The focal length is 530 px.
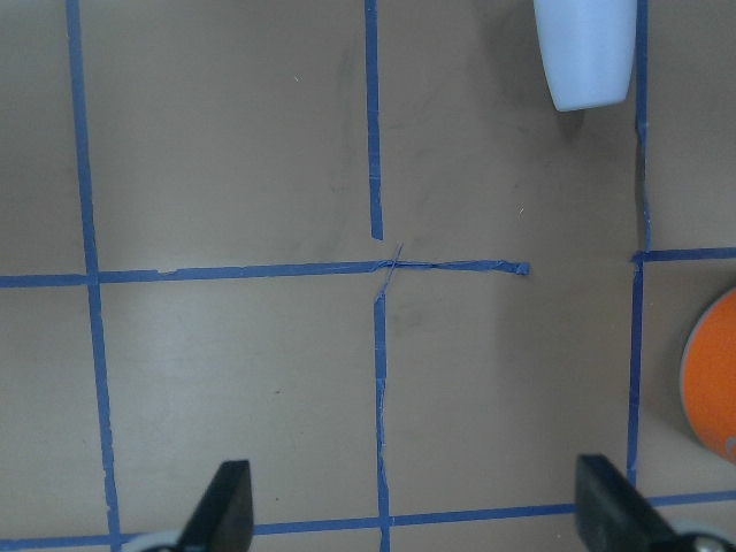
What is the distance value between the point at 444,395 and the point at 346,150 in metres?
0.235

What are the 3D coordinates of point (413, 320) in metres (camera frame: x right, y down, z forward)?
(0.039, 0.038, 0.478)

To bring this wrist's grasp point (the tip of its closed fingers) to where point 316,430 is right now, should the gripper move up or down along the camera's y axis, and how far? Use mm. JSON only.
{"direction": "down", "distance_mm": 80}

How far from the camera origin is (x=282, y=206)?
0.460 m

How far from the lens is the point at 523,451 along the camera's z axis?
1.630 ft

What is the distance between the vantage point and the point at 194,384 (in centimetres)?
47.0

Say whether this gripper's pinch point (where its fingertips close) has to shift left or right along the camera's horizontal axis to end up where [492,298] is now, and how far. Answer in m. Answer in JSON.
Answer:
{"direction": "right", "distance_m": 0.099}

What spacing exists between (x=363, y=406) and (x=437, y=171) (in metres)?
0.219

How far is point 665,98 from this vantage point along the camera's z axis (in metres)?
0.474

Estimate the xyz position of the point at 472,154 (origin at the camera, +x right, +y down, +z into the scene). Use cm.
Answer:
(9.0, -10.8, 46.7)

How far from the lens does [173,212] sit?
0.454 meters

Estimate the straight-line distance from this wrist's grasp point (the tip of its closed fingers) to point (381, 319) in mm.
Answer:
316

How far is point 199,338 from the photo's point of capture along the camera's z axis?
1.530ft

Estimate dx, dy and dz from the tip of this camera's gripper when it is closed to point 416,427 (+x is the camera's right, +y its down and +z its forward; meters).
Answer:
(0.031, 0.079, 0.327)

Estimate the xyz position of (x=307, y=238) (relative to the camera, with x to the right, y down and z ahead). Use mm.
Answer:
(-54, -34, 464)

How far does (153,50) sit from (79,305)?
0.224m

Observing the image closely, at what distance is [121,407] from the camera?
1.535 ft

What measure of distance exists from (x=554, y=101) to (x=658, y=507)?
39.4 cm

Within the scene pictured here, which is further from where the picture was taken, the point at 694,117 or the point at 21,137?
the point at 694,117

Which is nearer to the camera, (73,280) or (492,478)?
(73,280)

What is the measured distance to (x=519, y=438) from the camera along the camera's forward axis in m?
0.495

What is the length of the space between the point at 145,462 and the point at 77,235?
0.682 feet

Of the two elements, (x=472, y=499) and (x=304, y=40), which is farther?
(x=472, y=499)

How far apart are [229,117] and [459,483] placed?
1.267 feet

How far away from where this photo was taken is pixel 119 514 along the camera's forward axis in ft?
1.565
